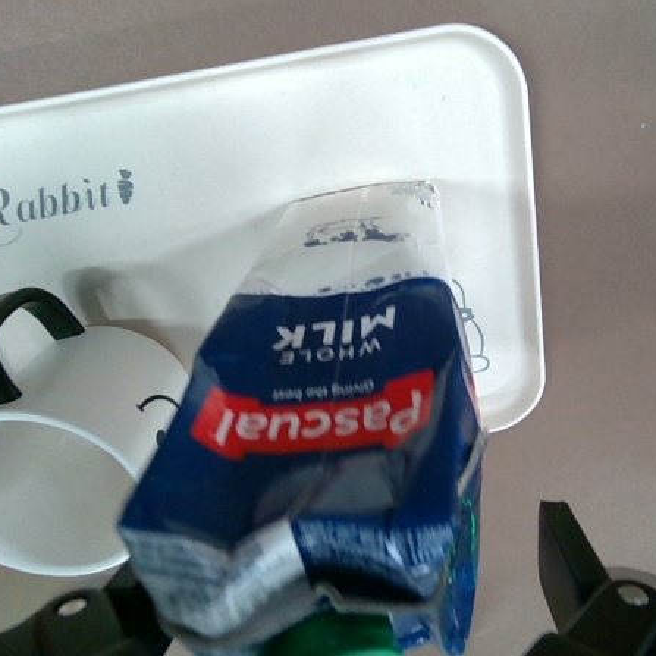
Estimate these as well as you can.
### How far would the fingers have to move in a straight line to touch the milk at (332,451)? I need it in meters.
0.068 meters

